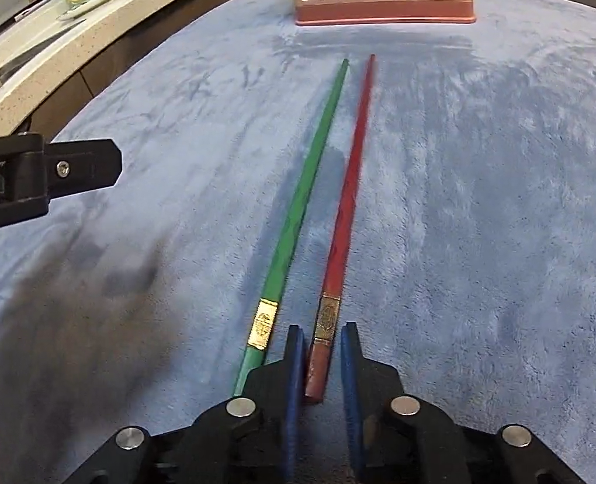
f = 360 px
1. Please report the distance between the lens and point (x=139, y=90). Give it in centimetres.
31.8cm.
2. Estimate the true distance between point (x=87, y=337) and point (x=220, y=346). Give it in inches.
3.0in.
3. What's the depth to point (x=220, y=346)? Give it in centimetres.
13.4cm.
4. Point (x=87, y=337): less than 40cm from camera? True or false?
True.
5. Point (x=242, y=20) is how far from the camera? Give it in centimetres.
38.6cm.
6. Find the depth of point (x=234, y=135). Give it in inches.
8.6in.
